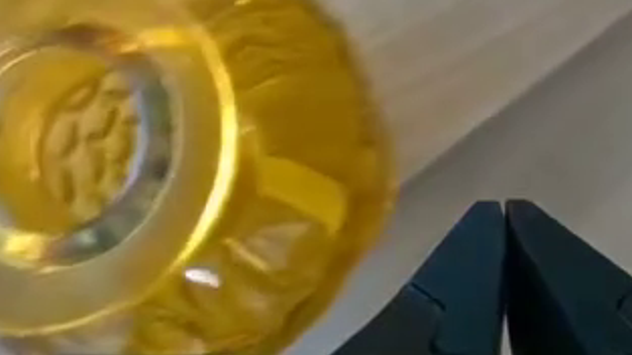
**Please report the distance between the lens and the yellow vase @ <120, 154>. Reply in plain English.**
The distance from the camera to the yellow vase @ <120, 154> is 4.5 inches.

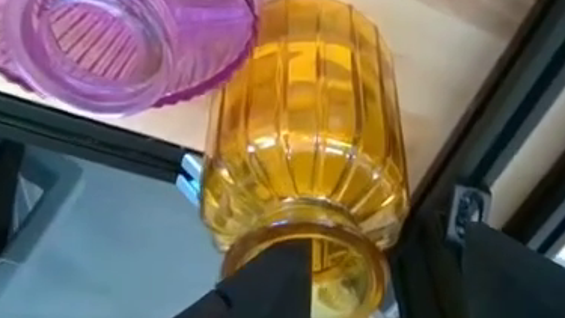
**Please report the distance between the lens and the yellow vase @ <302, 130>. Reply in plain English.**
The distance from the camera to the yellow vase @ <302, 130> is 4.5 inches.

